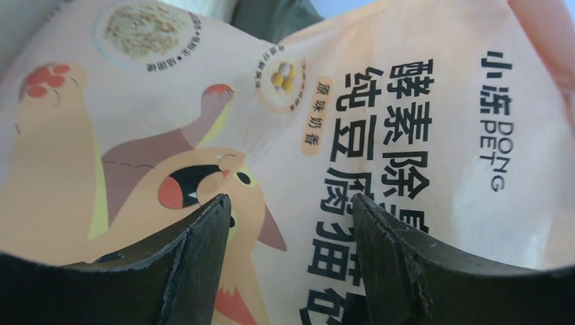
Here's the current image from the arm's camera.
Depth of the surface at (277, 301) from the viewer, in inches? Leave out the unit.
5.3

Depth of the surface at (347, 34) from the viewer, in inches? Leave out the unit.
6.7

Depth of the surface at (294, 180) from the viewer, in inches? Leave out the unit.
6.0

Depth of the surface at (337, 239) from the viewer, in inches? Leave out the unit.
5.7

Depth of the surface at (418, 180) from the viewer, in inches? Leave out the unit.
5.4

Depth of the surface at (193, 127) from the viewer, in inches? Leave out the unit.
6.3

